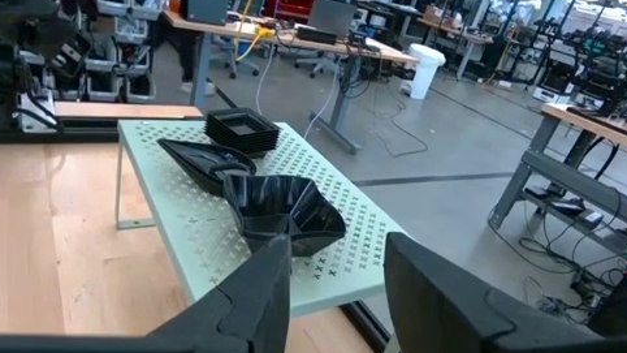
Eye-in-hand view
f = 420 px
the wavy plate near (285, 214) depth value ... 0.38 m
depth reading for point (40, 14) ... 0.43 m
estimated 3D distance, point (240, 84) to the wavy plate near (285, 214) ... 3.77 m
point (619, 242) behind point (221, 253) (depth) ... 2.09 m
